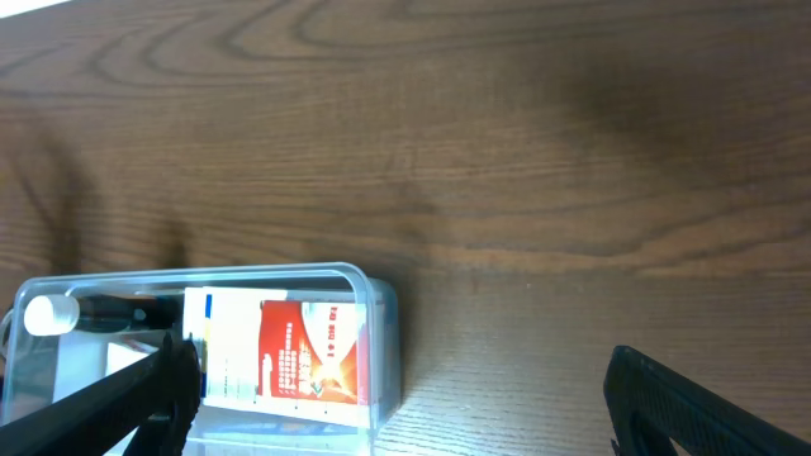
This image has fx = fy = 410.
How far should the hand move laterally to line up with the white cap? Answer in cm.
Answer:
Best guess: 26.0 cm left.
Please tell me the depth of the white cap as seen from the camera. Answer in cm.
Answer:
I'd estimate 30.2 cm.
